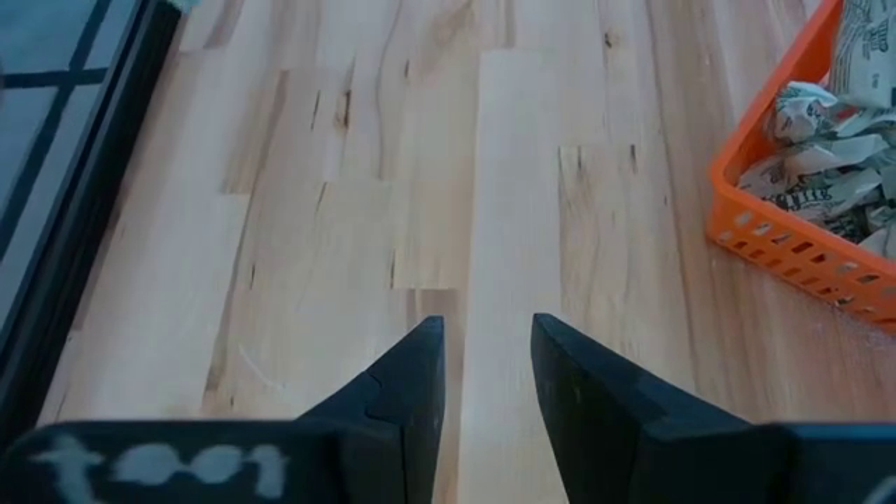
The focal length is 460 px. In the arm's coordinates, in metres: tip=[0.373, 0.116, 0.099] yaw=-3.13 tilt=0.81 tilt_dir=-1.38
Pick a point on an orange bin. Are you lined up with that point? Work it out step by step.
Orange bin: at (819, 263)
Going straight down, the gripper lands at: (518, 396)
Offset right in the image ≈ 0.111 m
Offset up in the image ≈ 0.036 m
Image right, in the arm's axes = (cos(yaw), sin(yaw)) = (cos(-3.13), sin(-3.13)) = (-1.000, -0.012)
Image up, in the arm's axes = (-sin(yaw), cos(yaw)) = (0.012, -1.000)
Move = offset right * image right + offset up * image up = 0.111 * (-1.000, -0.012) + 0.036 * (0.012, -1.000) = (-0.111, -0.037) m
New position = tip + move = (0.373, 0.116) + (-0.111, -0.037) = (0.262, 0.079) m
Distance to move = sqrt((-0.111)^2 + (-0.037)^2) = 0.117 m
Lined up (within 0.02 m)? 0.117 >= 0.02, so no
